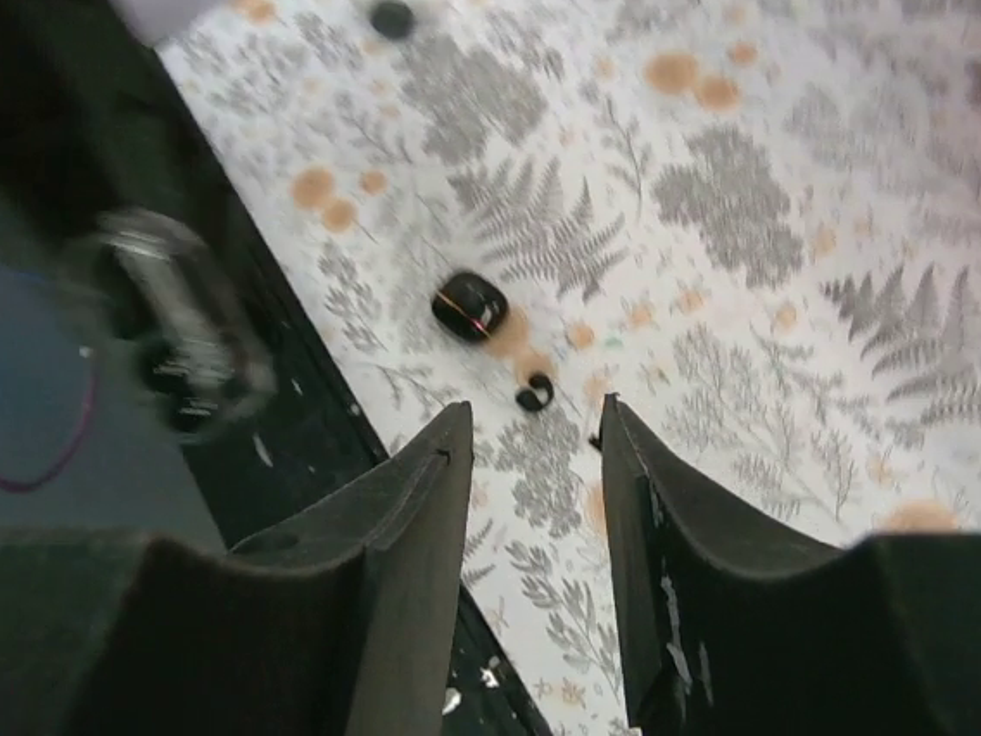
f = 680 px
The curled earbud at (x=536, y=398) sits 30.3 cm from the gripper's fingertips.
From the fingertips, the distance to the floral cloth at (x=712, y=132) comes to 40.2 cm.
